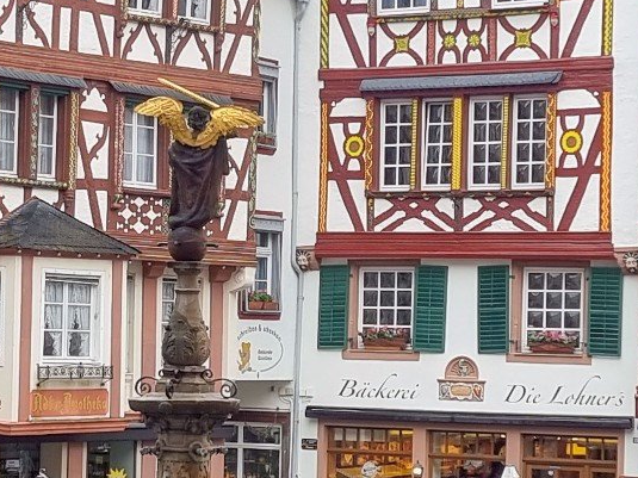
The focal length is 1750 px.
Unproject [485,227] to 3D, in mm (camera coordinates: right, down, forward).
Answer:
(2663, -184, 28176)

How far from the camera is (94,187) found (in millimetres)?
25909

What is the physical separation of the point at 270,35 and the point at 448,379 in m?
6.44

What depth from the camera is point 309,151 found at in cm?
2962

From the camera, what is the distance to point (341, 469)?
96.7ft

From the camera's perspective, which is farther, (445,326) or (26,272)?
(445,326)

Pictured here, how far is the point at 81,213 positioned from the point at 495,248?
672 centimetres

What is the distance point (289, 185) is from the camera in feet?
97.9

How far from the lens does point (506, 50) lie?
28.3 meters

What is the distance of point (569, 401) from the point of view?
27.4m

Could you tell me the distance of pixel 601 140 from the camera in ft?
90.2

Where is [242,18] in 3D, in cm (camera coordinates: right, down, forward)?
(-121, -347, 2792)

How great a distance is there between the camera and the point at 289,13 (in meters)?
29.7

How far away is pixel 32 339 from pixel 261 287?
6.78 m

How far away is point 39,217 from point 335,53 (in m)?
7.20

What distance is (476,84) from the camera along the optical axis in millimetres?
28171

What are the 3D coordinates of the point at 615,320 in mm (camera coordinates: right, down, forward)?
(4576, 1256, 27166)

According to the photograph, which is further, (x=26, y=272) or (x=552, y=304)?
(x=552, y=304)

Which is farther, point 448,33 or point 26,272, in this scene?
point 448,33

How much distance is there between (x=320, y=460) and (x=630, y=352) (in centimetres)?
570

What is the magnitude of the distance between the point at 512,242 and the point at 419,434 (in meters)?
3.56
